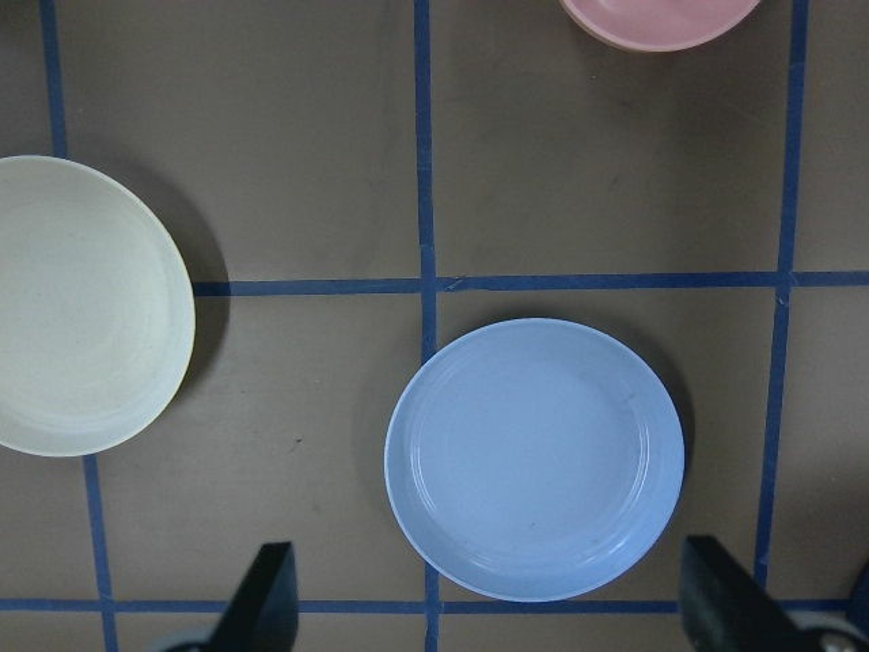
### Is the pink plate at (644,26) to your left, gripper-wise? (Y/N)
N

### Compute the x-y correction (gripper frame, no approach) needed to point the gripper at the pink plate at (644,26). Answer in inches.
4.5 inches to the right; 8.6 inches up

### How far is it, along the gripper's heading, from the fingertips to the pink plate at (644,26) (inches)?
about 9.5 inches

